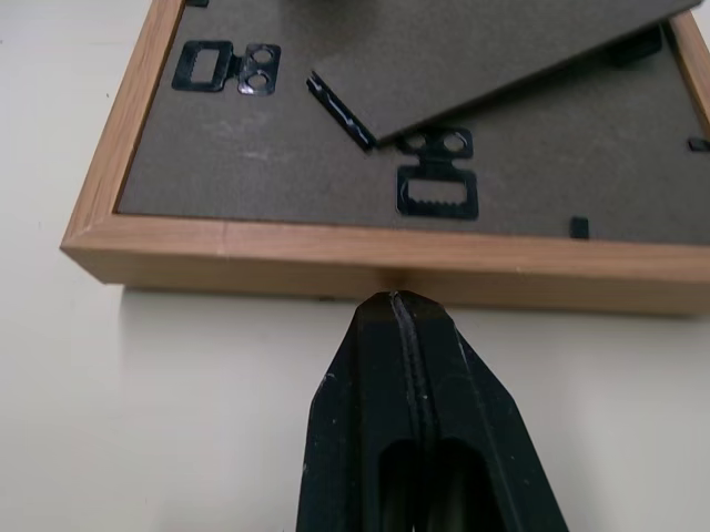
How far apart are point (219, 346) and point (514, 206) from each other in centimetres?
7.9

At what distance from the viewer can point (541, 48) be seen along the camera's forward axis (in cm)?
11.5

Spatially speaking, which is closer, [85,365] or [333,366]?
[333,366]

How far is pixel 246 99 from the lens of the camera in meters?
0.113

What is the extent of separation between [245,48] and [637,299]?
0.121 metres

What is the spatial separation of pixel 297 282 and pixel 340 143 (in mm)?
36

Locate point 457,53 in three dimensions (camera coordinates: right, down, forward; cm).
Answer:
(2.9, -5.7, 11.5)

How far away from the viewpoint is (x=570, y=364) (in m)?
0.110

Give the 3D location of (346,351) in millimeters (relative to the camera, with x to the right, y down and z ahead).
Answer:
(-1, 15, 77)

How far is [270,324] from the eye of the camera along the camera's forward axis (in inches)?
4.40

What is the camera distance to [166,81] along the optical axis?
115 mm

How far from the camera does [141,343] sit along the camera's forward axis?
0.109 m

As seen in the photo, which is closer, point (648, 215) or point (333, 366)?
point (333, 366)

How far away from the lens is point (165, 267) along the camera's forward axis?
0.321ft

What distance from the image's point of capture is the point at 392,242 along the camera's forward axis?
0.096 metres

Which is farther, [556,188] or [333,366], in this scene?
[556,188]

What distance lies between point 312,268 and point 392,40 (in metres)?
0.069

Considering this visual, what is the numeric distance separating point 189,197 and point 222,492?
2.59 inches

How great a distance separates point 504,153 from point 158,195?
84mm

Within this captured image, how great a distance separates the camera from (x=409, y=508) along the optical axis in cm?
5.9

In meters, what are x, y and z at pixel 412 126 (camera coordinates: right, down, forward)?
(0.015, -0.034, 0.107)
